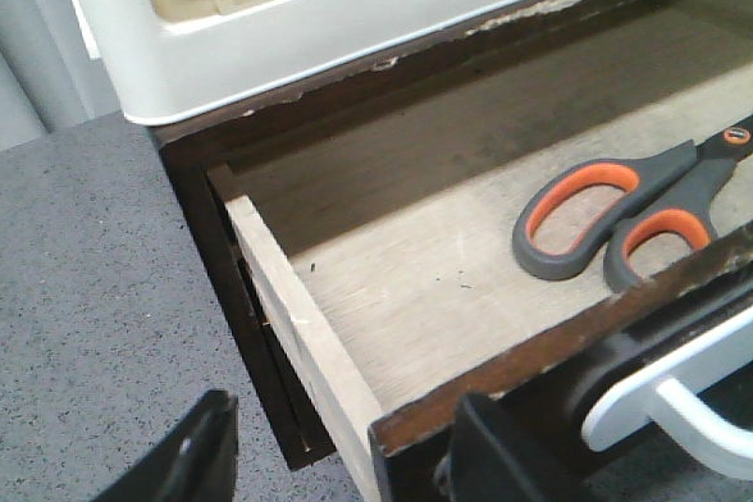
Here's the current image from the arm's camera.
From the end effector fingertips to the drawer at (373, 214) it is 18 centimetres.
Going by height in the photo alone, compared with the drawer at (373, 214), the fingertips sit lower.
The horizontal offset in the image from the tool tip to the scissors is 15 centimetres right.
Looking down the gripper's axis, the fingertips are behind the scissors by 17 centimetres.
